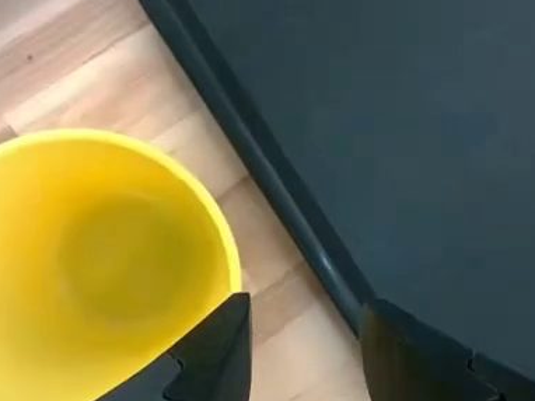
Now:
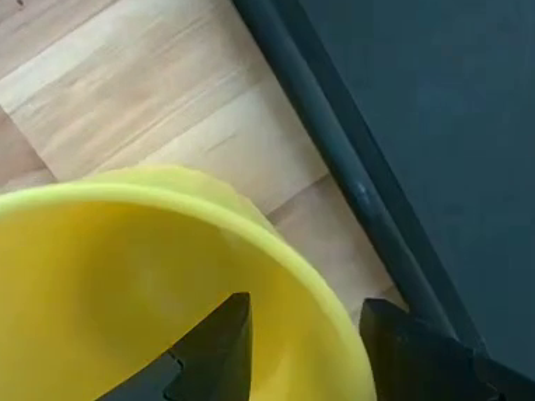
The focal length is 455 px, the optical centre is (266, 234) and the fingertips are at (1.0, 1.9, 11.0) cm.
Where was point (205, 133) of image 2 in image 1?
[158, 146]
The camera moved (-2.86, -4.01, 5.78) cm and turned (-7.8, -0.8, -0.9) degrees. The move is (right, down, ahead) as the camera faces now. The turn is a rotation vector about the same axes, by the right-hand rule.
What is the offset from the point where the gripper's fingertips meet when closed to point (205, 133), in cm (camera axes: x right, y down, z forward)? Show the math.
In image 1: (158, 146)
Lens distortion: small
Corrected for the turn = (158, 146) rotated by (7.8, 0.8, 0.9) degrees = (163, 78)
Disparity in y = 78 - 133 = -55 px
Pixels from centre = 78 - 234 = -156 px
Depth = (focal length * move down - pixels from centre * move ahead) / disparity = (455 * (-4.01) - (-156) * 5.78) / (-55) = (-1824.55 - (-901.68)) / (-55) = -922.87 / (-55) = 16.8 cm
Right of the camera = (x - centre x) * depth / focal length = (205 - 266) * 16.8 / 455 = -2.3 cm
Down from the camera = (y - centre y) * depth / focal length = (133 - 234) * 16.8 / 455 = -3.7 cm
From the fingertips = (right, down, depth) - fingertips = (-2.3, -3.7, 16.8) - (1.0, 1.9, 11.0) = (-3.3, -5.6, 5.8) cm
Would closing now pinch that exact spot? no
